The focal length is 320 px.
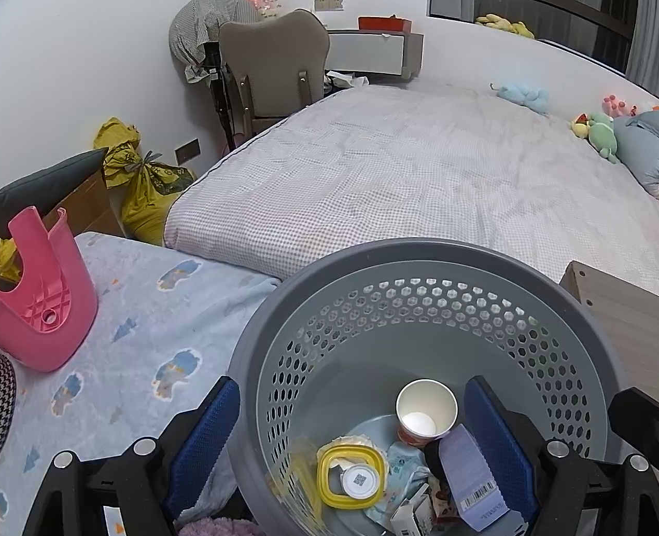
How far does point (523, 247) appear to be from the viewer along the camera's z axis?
0.43 meters

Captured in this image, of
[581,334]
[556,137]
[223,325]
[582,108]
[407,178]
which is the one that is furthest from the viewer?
[582,108]

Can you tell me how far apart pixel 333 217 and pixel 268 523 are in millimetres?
428

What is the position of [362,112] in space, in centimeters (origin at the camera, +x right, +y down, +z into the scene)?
(9.3, -47.6, 89.0)

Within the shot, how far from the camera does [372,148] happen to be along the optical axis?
26.77 inches

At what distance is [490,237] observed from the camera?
44.3 cm

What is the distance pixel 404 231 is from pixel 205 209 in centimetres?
34.3

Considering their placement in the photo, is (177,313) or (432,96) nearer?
(177,313)

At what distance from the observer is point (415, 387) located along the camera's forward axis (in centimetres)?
33.6

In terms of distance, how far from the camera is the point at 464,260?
0.834 feet

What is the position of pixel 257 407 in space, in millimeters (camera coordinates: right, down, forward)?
(-42, 78, 166)

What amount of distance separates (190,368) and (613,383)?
1.509 ft

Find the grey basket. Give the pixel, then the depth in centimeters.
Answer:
(578,324), 18.4 centimeters

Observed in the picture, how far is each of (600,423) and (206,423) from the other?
0.23 metres

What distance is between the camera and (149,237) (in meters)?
1.17

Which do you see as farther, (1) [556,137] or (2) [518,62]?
(2) [518,62]

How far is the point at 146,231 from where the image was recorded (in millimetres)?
1159

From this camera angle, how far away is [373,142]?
0.70 m
